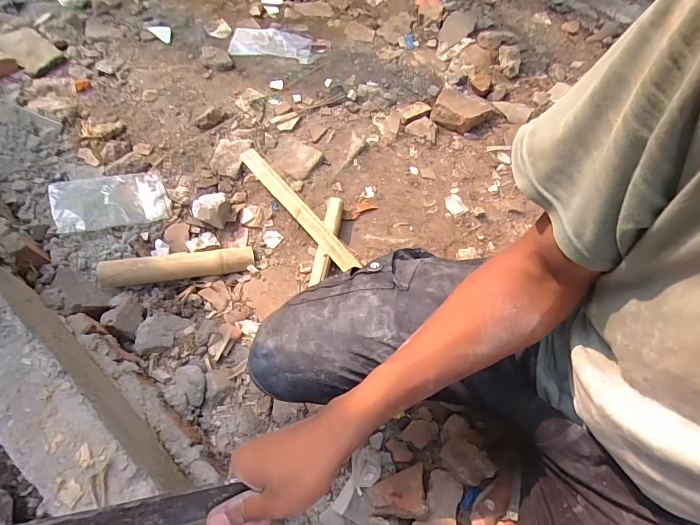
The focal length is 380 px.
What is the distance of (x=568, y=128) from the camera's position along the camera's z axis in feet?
0.894

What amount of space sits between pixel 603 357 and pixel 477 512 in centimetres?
41.3

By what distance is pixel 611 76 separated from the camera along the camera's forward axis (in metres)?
0.240

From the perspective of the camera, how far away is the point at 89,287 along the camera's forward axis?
72.1 cm

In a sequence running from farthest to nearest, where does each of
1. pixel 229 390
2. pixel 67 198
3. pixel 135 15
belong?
pixel 135 15 → pixel 67 198 → pixel 229 390

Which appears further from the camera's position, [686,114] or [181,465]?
[181,465]

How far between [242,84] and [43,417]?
96.6 cm

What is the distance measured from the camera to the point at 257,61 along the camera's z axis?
3.718ft

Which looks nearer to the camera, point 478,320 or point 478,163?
point 478,320

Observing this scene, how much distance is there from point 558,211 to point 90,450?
47.4 centimetres

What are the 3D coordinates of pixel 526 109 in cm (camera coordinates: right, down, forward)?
(50.6, -43.8, 110.0)

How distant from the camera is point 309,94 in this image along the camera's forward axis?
1092 mm

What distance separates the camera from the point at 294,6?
1330 mm

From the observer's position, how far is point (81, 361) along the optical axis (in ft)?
1.749

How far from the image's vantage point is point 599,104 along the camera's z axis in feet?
0.813

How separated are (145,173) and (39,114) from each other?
0.366 m

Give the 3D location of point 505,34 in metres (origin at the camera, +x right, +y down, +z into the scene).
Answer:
(0.501, -0.734, 1.243)

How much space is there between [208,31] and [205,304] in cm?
93.1

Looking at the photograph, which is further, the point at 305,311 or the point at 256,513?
the point at 305,311

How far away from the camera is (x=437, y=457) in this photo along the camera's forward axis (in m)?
0.665

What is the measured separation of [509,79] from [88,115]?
1173 millimetres

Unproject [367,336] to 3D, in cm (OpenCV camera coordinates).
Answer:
(2.0, 8.5, 44.6)

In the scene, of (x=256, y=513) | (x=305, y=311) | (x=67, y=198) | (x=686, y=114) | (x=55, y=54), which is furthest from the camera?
(x=55, y=54)
